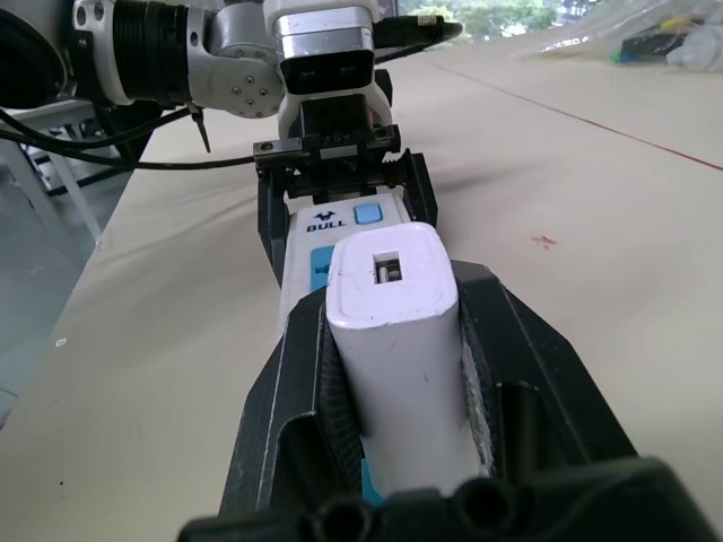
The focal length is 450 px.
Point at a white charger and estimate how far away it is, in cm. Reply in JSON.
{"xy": [393, 328], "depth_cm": 7.0}
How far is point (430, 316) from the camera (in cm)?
7.0
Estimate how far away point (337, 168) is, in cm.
23.3
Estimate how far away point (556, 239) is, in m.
0.213
